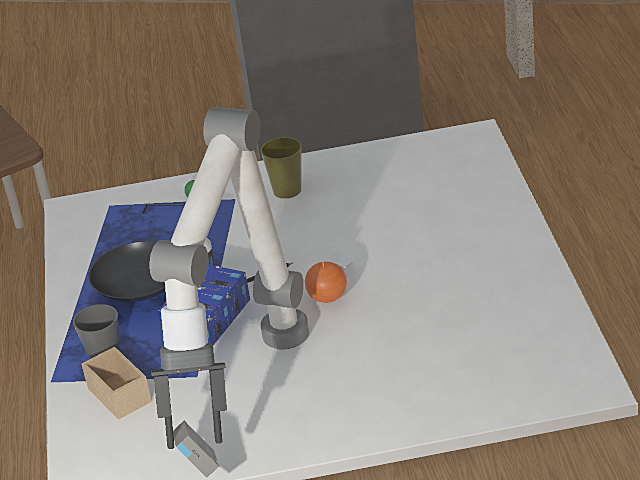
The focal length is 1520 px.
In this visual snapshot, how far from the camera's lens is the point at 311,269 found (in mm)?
2814

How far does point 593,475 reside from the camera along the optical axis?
3.661 metres

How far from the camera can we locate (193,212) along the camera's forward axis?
237.8 centimetres

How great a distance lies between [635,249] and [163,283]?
1.883m

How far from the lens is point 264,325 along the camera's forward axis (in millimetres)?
2745

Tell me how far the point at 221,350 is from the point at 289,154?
1.829ft

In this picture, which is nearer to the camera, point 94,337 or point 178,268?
point 178,268

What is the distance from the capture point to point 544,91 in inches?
202.95

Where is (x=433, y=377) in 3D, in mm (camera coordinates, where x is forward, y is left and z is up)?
(2630, -197, -238)

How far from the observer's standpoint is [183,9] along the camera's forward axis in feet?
19.613

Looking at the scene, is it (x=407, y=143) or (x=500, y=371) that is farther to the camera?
(x=407, y=143)

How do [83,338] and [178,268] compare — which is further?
[83,338]

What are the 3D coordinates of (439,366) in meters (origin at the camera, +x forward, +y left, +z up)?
(2.652, -0.209, -0.221)

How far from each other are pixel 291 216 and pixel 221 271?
11.59 inches

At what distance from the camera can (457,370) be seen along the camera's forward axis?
8.656ft

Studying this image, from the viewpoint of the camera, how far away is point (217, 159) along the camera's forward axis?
2.398m

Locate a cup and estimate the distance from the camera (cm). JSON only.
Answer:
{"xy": [97, 329], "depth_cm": 278.5}

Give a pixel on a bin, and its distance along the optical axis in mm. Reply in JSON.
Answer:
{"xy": [116, 382], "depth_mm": 2710}

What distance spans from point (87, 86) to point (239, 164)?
320.5 centimetres
